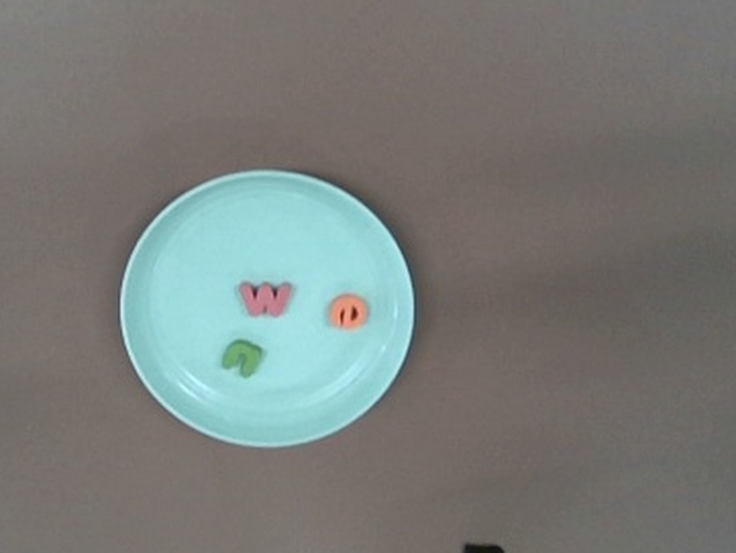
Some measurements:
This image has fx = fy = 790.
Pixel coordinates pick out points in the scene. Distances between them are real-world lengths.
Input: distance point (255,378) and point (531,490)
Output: 0.227 metres
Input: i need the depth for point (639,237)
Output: 0.557 metres
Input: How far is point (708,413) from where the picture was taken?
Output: 0.601 metres
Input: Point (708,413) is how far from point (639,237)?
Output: 0.148 metres
